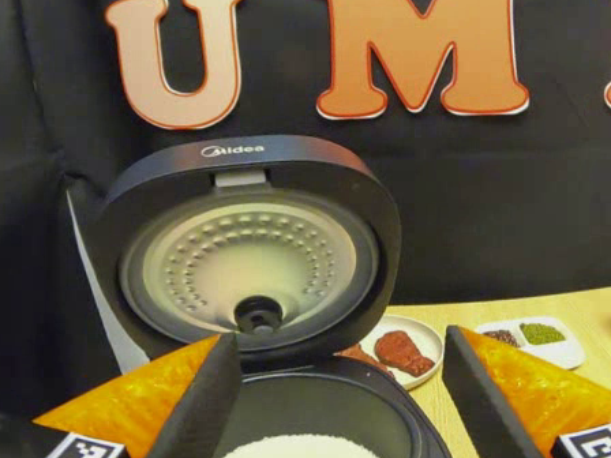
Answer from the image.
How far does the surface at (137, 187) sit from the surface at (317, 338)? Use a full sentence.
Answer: Measured point to point, the surface at (317, 338) and the surface at (137, 187) are 9.3 inches apart.
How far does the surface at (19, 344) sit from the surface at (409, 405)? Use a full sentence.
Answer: Measured point to point, the surface at (409, 405) and the surface at (19, 344) are 35.9 inches apart.
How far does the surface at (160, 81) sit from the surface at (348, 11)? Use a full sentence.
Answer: Measured point to point, the surface at (348, 11) and the surface at (160, 81) are 16.3 inches apart.
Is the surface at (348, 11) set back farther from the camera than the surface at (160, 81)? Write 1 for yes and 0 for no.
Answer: 0
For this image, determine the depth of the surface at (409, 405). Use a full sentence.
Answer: The surface at (409, 405) is at a depth of 13.9 inches.
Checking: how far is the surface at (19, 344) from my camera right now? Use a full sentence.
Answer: Along the camera's viewing axis, the surface at (19, 344) is 33.1 inches out.
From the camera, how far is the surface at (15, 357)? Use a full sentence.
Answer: From the lens, the surface at (15, 357) is about 32.3 inches away.
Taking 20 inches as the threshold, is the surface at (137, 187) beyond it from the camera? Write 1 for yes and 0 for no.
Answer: 0
